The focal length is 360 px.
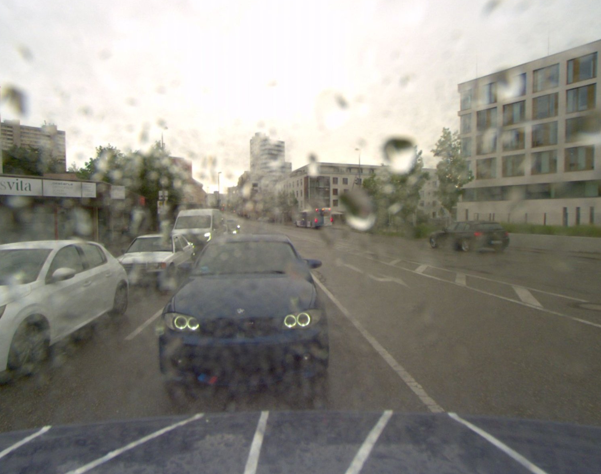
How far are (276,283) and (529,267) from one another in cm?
1120

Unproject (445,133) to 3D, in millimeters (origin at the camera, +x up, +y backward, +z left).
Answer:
(6812, -24814, -9315)

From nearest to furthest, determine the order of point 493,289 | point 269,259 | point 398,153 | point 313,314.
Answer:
point 313,314
point 269,259
point 493,289
point 398,153

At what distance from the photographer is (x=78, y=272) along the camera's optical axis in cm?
509

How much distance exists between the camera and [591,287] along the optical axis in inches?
364

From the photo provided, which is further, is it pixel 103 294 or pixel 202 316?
pixel 103 294

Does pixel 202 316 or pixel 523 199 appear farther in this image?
pixel 523 199

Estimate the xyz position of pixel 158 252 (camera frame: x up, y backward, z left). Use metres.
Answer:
(-0.53, -12.13, 4.95)

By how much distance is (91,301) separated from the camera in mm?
5183

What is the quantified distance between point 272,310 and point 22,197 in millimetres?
17916

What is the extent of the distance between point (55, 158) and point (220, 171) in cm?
3621

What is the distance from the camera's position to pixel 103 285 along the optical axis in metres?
5.68

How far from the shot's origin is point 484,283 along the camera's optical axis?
33.1 feet

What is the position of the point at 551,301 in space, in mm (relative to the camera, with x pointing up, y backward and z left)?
(-1271, -7781, -4901)

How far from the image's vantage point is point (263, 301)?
12.3 ft

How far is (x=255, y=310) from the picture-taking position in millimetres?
3572

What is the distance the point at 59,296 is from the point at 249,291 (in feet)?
8.32

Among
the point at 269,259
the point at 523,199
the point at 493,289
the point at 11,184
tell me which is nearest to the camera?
the point at 269,259

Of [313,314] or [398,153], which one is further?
[398,153]

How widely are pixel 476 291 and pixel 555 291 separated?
5.54 ft

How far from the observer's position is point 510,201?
160ft

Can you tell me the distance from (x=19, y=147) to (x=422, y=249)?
208 feet

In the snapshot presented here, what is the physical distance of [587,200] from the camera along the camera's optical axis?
142ft
